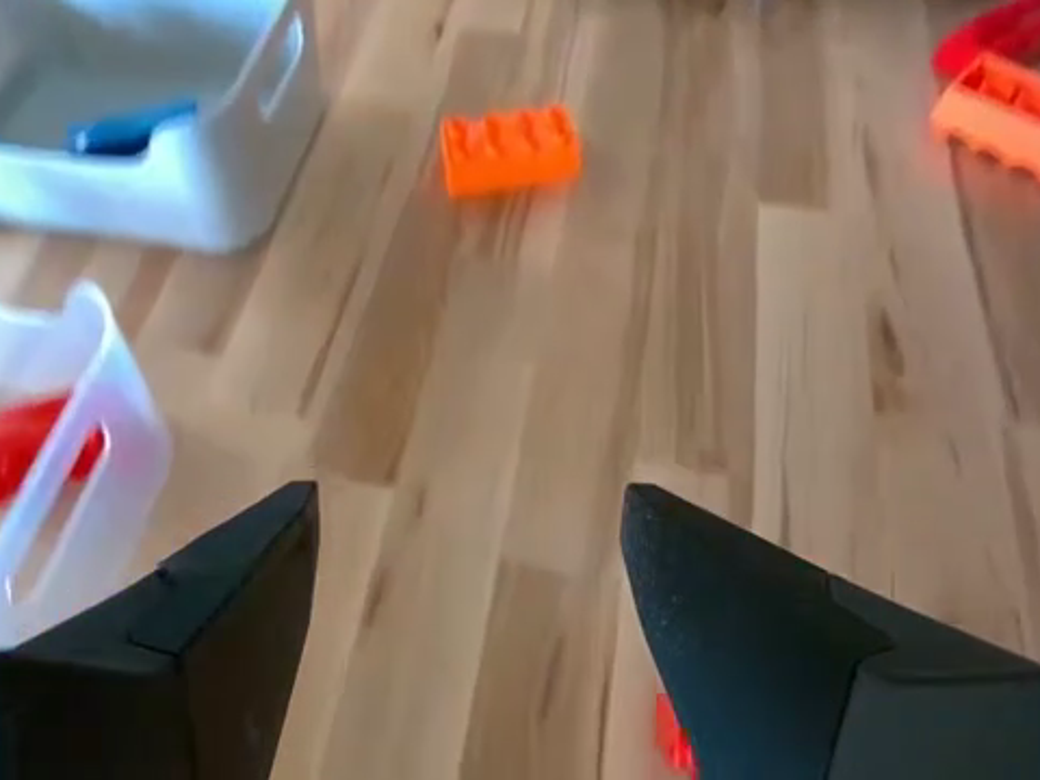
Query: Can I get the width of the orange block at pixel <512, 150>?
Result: about 3.6cm
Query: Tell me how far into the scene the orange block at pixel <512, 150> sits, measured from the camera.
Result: about 32.5cm
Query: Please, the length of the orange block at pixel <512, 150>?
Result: about 6.4cm
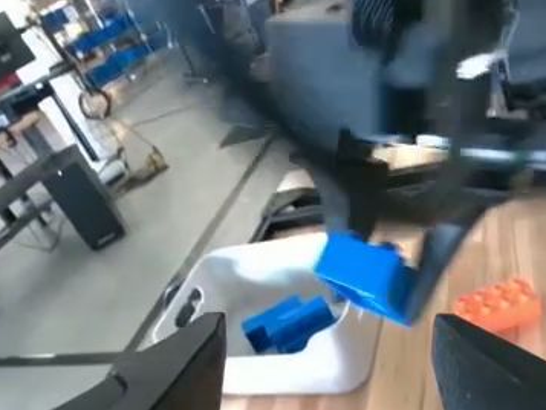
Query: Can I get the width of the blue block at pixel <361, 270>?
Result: about 4.2cm
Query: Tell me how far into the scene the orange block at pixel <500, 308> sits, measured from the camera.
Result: about 40.1cm
